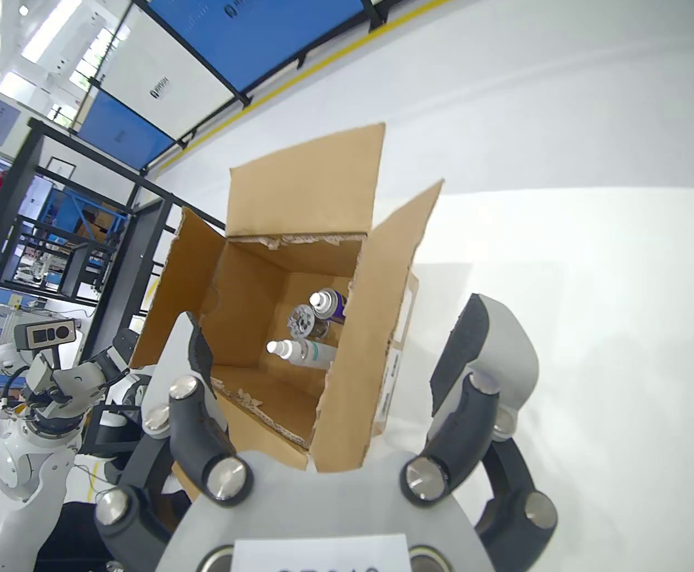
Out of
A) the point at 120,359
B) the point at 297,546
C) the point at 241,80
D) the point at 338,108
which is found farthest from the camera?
the point at 241,80

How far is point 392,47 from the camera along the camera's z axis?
62.19 inches

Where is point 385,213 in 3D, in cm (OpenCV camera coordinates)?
(6.6, -12.5, 47.4)

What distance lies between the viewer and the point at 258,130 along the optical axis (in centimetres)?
214.8

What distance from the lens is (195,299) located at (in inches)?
17.15

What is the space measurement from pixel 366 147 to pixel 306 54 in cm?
248.8

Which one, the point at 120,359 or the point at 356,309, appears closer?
the point at 356,309

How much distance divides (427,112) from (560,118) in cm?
57.8

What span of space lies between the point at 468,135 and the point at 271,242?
1119 mm

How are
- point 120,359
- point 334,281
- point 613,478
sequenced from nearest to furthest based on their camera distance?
point 613,478, point 120,359, point 334,281

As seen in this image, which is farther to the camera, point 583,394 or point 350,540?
point 583,394

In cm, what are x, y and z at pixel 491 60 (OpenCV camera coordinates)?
(67.1, -104.1, 116.0)

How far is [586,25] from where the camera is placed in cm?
95.0

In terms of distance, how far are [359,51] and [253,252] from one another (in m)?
2.02

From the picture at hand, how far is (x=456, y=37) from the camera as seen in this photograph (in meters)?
1.32

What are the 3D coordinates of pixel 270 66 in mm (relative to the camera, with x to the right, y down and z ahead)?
(-638, -1823, 2092)

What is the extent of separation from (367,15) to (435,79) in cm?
95.5

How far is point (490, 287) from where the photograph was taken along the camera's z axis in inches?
13.74

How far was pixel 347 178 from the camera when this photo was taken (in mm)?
294

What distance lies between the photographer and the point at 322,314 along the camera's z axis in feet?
1.21

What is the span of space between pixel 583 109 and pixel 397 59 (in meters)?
1.11

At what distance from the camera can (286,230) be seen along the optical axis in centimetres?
35.4
